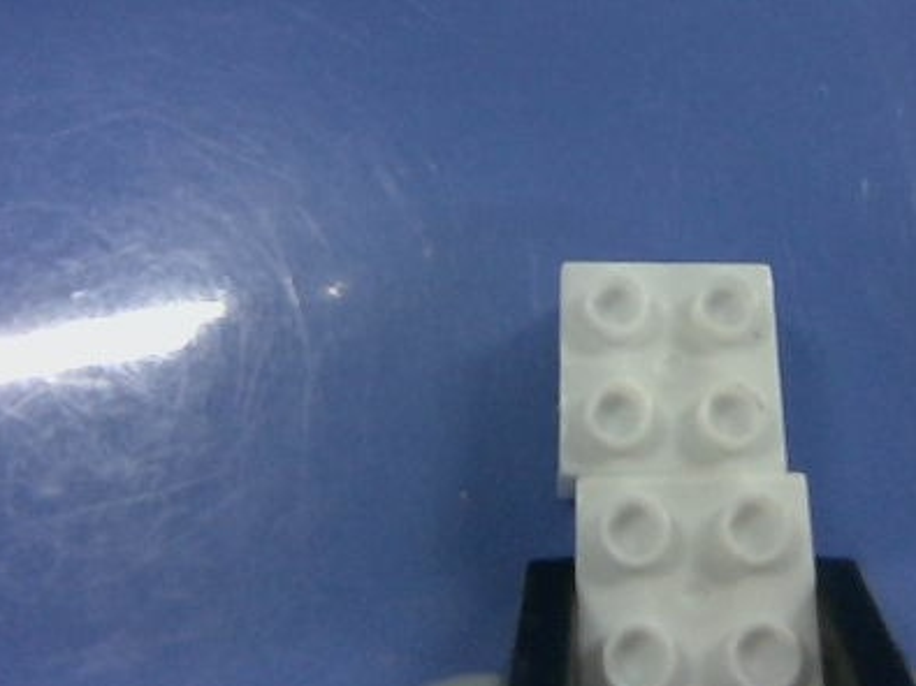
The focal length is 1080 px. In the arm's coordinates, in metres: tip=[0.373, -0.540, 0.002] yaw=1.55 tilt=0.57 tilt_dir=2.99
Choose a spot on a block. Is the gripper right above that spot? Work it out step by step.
Block: at (696, 626)
Going straight down, the gripper lands at: (691, 626)
Gap right in the image ≈ -0.002 m
Gap up in the image ≈ -0.003 m
Image right, in the arm's axes = (cos(yaw), sin(yaw)) = (cos(1.55), sin(1.55)) = (0.021, 1.000)
Image up, in the arm's axes = (-sin(yaw), cos(yaw)) = (-1.000, 0.021)
Move = gap right × image right + gap up × image up = -0.002 × (0.021, 1.000) + (-0.003) × (-1.000, 0.021) = (0.003, -0.002) m
Goal = tip + move = (0.373, -0.540) + (0.003, -0.002) = (0.376, -0.542) m
Length of the move = √(0.003² + (-0.002)²) = 0.004 m
Lined up (within 0.02 m)? 0.004 < 0.02, so yes
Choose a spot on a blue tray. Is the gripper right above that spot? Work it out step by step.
Blue tray: at (307, 12)
Going straight down, the gripper lands at: (691, 626)
Gap right in the image ≈ -0.067 m
Gap up in the image ≈ 0.109 m
Image right, in the arm's axes = (cos(yaw), sin(yaw)) = (cos(1.55), sin(1.55)) = (0.021, 1.000)
Image up, in the arm's axes = (-sin(yaw), cos(yaw)) = (-1.000, 0.021)
Move = gap right × image right + gap up × image up = -0.067 × (0.021, 1.000) + 0.109 × (-1.000, 0.021) = (-0.110, -0.065) m
Goal = tip + move = (0.373, -0.540) + (-0.110, -0.065) = (0.263, -0.605) m
Length of the move = √((-0.110)² + (-0.065)²) = 0.128 m
Lined up (within 0.02 m)? 0.128 ≥ 0.02, so no
